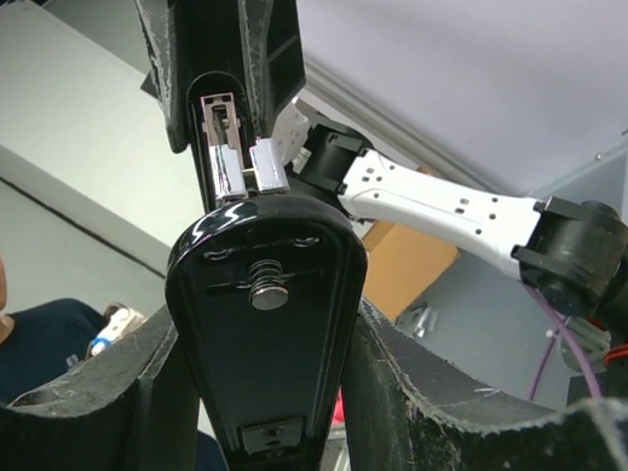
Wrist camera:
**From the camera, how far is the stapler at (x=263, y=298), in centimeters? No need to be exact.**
Somewhere near 9 cm.

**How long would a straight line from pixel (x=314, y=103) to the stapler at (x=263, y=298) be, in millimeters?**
I get 733 mm.

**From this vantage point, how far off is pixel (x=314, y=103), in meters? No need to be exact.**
Roughly 0.80 m from the viewpoint.

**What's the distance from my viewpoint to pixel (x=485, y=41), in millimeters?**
It's 671 mm away.

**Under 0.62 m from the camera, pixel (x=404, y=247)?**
No.

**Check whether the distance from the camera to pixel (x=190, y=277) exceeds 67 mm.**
Yes.

